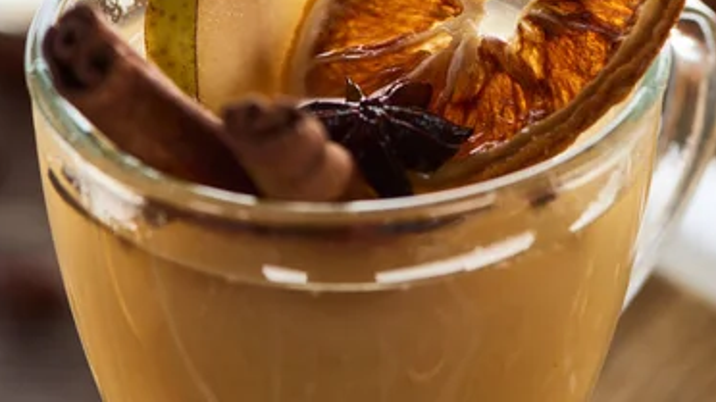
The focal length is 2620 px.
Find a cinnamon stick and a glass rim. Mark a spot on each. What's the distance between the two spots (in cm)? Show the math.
Cinnamon stick: pixel (137, 102), depth ≈ 30.7 cm
Glass rim: pixel (239, 202), depth ≈ 30.4 cm
Difference in the image plane ≈ 1.7 cm
Depth difference = 30.7 - 30.4 = 0.3 cm
Total distance = sqrt(difference in the image plane^2 + depth difference^2) = sqrt(1.7^2 + 0.3^2) = 1.7 cm
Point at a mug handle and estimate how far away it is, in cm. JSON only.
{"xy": [684, 125], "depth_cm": 39.1}
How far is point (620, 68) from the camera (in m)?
0.318
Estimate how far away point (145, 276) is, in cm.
31.9
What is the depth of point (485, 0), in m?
0.342
